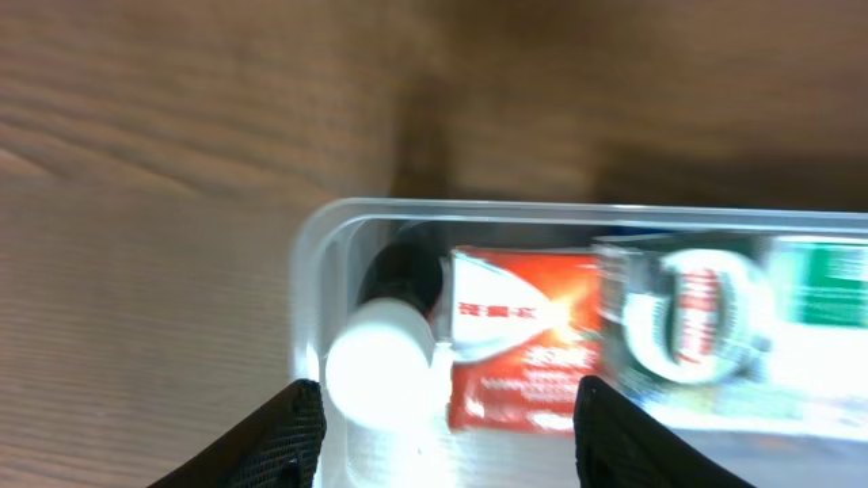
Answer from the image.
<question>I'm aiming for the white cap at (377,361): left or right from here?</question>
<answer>left</answer>
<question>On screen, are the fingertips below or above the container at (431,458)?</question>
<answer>above</answer>
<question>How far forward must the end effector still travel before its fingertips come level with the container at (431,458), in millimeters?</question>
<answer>103</answer>
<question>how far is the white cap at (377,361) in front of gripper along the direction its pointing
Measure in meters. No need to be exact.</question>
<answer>0.02</answer>
